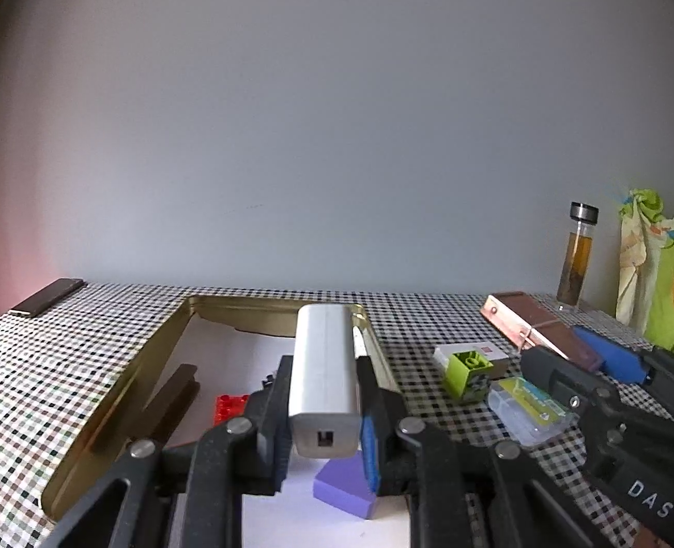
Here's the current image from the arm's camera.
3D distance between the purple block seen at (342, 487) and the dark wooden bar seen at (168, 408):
13.0 cm
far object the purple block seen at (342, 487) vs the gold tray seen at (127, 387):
the gold tray
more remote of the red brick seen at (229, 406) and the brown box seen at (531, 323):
the red brick
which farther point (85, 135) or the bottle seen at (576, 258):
the bottle seen at (576, 258)
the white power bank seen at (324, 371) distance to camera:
9.4 cm
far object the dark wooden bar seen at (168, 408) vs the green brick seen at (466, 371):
the green brick
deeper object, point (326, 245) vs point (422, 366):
point (326, 245)
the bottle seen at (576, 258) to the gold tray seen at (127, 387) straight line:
70.0 cm
